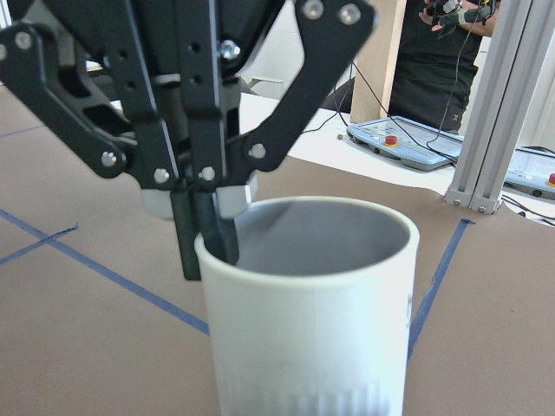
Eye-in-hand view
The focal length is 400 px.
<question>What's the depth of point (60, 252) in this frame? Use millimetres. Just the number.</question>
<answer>451</answer>
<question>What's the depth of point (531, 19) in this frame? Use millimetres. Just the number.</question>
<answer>439</answer>
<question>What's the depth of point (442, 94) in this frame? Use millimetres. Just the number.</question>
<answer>1389</answer>
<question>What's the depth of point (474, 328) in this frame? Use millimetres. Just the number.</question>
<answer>374</answer>
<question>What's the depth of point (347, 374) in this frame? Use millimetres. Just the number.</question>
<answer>131</answer>
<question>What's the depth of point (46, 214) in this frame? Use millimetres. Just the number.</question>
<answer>523</answer>
